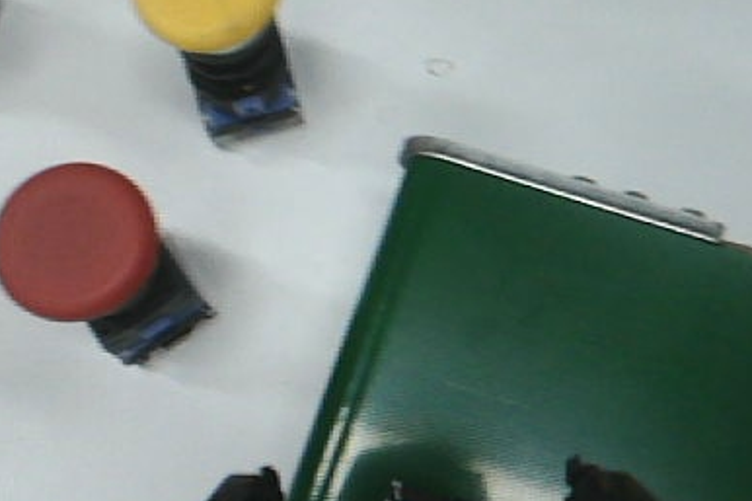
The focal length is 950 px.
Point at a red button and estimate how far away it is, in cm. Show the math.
Location: (75, 231)
Opposite edges: (75, 164), (75, 318)
Apparent span = 318 - 164 = 154 px
True span ≈ 3.7 cm
Depth = focal length * true span / apparent span = 950 * 3.7 / 154 = 22.8 cm
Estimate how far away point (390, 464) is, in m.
0.221
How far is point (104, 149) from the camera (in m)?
0.305
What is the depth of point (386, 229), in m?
0.237
